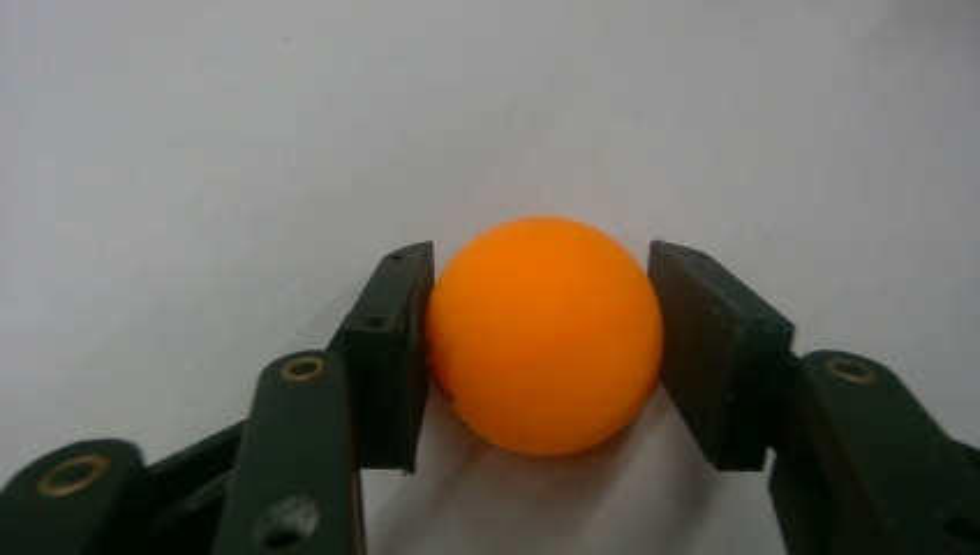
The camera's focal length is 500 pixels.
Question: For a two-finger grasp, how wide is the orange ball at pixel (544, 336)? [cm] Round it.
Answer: It's about 4 centimeters across.

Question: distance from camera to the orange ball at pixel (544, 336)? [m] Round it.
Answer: 0.08 meters.

